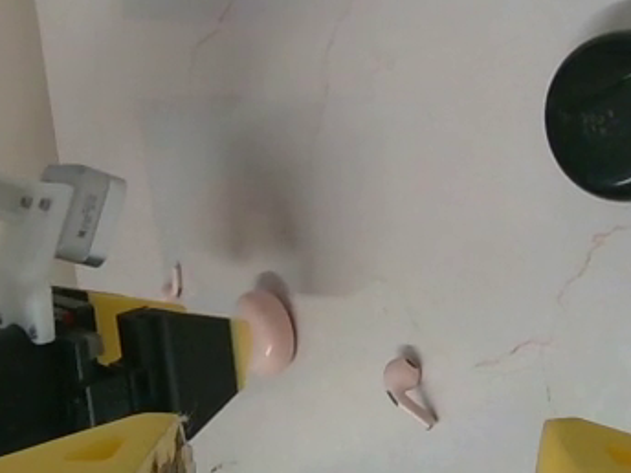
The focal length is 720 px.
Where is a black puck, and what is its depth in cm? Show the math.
Pixel: (628, 112)
Opposite edges: (627, 30), (627, 200)
Size in the image = 200 - 30 = 170 px
Real size: about 4.7 cm
Depth = focal length * real size / size in the image = 720 * 4.7 / 170 = 19.9 cm
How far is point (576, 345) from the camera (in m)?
0.246
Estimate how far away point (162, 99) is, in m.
0.529
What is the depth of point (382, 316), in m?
0.335
